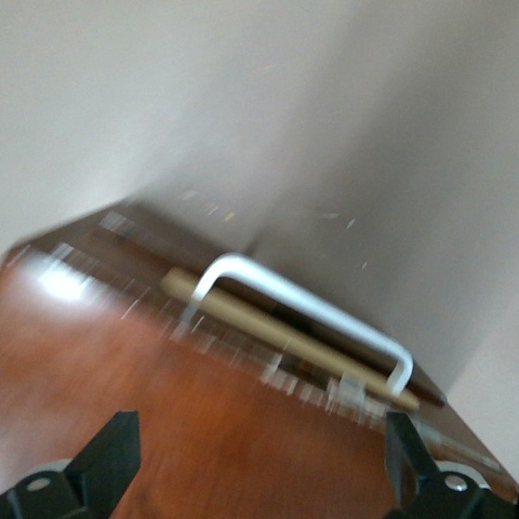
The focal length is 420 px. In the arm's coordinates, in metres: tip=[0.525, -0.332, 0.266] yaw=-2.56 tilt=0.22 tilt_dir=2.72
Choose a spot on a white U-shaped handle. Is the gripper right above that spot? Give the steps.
White U-shaped handle: at (233, 265)
Going straight down, the gripper lands at: (252, 316)
Gap right in the image ≈ -0.011 m
Gap up in the image ≈ 0.030 m
Image right, in the arm's axes = (cos(yaw), sin(yaw)) = (cos(-2.56), sin(-2.56)) = (-0.836, -0.549)
Image up, in the arm's axes = (-sin(yaw), cos(yaw)) = (0.549, -0.836)
Move = gap right × image right + gap up × image up = -0.011 × (-0.836, -0.549) + 0.030 × (0.549, -0.836) = (0.026, -0.019) m
New position = tip + move = (0.525, -0.332) + (0.026, -0.019) = (0.551, -0.351) m
Distance to move = √(0.026² + (-0.019)²) = 0.032 m
Lined up (within 0.02 m)? 0.032 ≥ 0.02, so no
